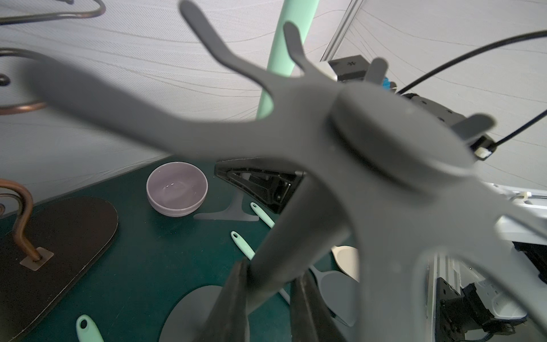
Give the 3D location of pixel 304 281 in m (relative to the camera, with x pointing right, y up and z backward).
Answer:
(0.015, -0.046, -0.080)

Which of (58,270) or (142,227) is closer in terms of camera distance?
(58,270)

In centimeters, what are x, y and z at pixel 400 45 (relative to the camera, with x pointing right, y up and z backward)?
(42.8, 36.9, -63.1)

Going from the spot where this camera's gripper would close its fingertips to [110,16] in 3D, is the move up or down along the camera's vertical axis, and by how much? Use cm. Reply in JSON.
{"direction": "up", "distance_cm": 24.0}

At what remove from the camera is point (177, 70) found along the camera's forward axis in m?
0.38

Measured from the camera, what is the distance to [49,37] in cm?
22.8

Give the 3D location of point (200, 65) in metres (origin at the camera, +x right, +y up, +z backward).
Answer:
(-0.149, 0.198, -0.410)

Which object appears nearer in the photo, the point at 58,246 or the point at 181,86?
the point at 58,246

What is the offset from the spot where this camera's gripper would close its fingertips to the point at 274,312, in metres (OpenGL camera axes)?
(0.007, -0.213, -0.270)

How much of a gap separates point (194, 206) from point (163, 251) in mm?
94

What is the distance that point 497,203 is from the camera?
68 mm

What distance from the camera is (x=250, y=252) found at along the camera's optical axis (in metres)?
0.41

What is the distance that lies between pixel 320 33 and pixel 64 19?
649 millimetres

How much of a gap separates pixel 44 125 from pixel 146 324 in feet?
1.03

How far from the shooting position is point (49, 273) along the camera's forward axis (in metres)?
0.27

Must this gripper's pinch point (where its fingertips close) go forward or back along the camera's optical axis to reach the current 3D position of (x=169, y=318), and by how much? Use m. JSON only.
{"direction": "forward", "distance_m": 0.208}

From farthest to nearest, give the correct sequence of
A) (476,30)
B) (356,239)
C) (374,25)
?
(374,25)
(476,30)
(356,239)

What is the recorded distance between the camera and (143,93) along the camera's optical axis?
0.36 meters

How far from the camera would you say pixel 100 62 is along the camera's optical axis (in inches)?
11.12

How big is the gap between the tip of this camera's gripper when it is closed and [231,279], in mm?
22

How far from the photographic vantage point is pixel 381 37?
65.7 centimetres

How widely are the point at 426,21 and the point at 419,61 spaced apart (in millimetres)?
101

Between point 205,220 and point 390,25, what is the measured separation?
794 mm

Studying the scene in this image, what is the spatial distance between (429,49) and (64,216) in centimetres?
97.5

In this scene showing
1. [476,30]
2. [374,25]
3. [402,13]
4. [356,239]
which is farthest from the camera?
[374,25]

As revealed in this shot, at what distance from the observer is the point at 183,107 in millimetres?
449
